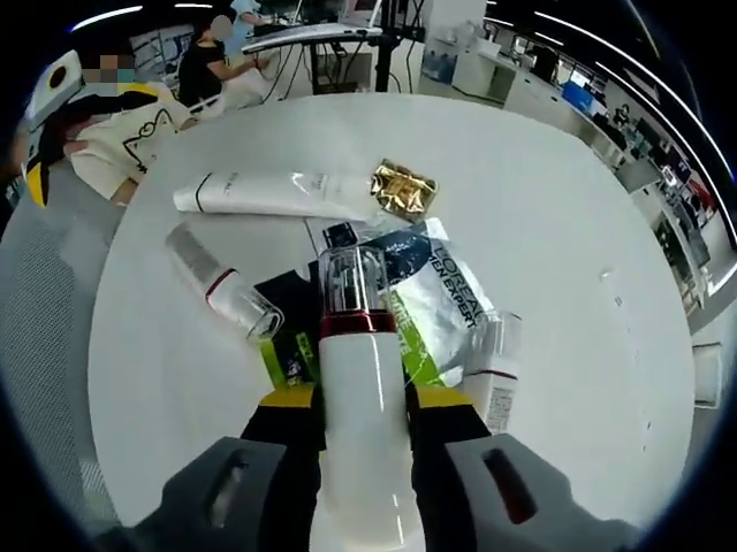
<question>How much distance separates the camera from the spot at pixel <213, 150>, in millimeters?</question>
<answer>Roughly 255 mm from the viewpoint.</answer>
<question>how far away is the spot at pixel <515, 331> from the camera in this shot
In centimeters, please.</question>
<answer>That's 13.0 cm.</answer>
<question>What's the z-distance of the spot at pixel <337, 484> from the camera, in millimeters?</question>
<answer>78 mm.</answer>
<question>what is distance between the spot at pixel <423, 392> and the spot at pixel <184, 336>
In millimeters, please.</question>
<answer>Approximately 164 mm.</answer>
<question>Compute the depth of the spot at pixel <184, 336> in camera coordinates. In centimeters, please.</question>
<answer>Maybe 13.9 cm.</answer>
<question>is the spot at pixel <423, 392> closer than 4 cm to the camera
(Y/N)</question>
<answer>N</answer>
